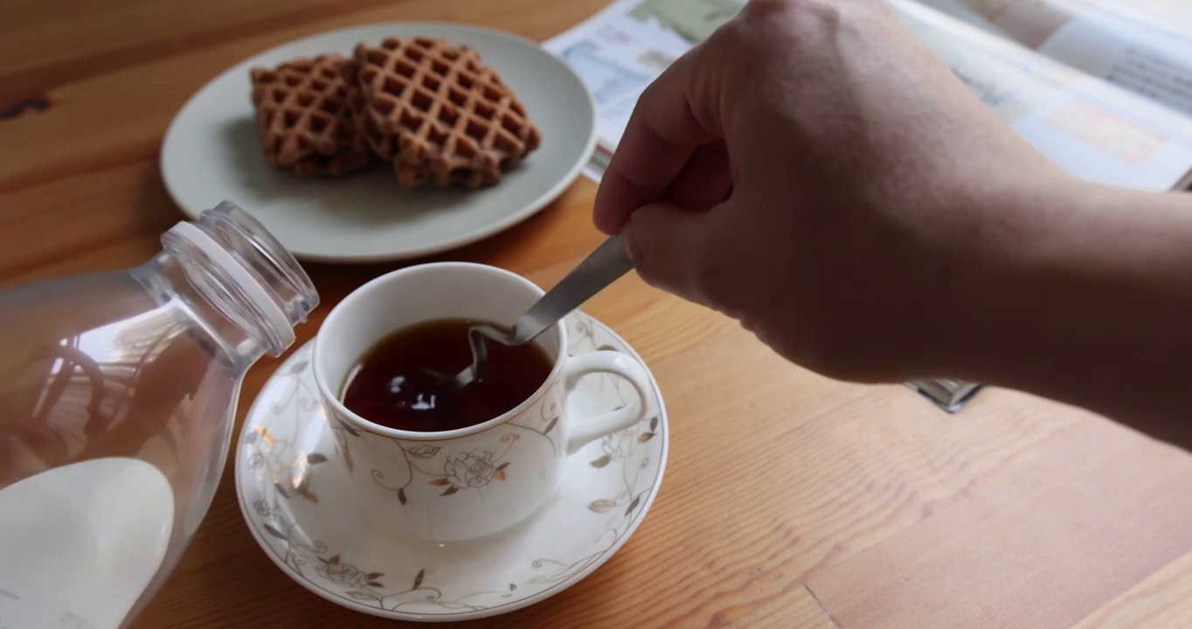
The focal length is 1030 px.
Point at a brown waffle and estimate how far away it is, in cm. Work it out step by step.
Position in the image: (439, 114)
Opposite edges: (356, 58), (520, 161)
Span in pixels = sqrt((520 - 356)^2 + (161 - 58)^2) = 194 px
Actual span: about 9.3 cm
Depth = focal length * actual span / span in pixels = 1030 * 9.3 / 194 = 49.4 cm
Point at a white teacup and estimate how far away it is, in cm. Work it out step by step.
Position in the image: (474, 452)
Opposite edges: (328, 320), (559, 474)
Span in pixels = sqrt((559 - 328)^2 + (474 - 320)^2) = 278 px
Actual span: about 9.0 cm
Depth = focal length * actual span / span in pixels = 1030 * 9.0 / 278 = 33.3 cm
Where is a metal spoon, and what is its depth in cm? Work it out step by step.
Position in the image: (550, 305)
Opposite edges: (445, 379), (624, 251)
Span in pixels = sqrt((624 - 445)^2 + (379 - 251)^2) = 220 px
Actual span: about 7.0 cm
Depth = focal length * actual span / span in pixels = 1030 * 7.0 / 220 = 32.8 cm
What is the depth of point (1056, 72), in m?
0.56
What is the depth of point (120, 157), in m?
0.52
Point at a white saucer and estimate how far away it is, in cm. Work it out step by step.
Position in the image: (426, 570)
Opposite edges: (243, 513), (654, 494)
Span in pixels = sqrt((654 - 243)^2 + (513 - 494)^2) = 411 px
Actual span: about 13.8 cm
Depth = focal length * actual span / span in pixels = 1030 * 13.8 / 411 = 34.6 cm
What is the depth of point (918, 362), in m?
0.25
